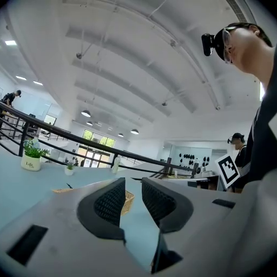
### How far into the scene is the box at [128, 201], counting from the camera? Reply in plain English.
The z-distance from the camera to the box at [128, 201] is 0.30 m.

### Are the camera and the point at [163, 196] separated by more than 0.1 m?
No

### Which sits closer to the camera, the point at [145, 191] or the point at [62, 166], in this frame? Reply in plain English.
Of the point at [62, 166] and the point at [145, 191], the one nearer the lens is the point at [145, 191].

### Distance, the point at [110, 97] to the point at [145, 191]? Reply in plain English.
The estimated distance from the point at [145, 191] to the point at [110, 97] is 5.07 m.

